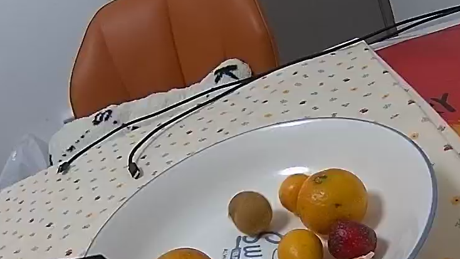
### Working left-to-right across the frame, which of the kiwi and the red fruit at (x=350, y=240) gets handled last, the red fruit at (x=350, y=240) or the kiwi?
the red fruit

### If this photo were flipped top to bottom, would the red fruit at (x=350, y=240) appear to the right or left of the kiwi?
right

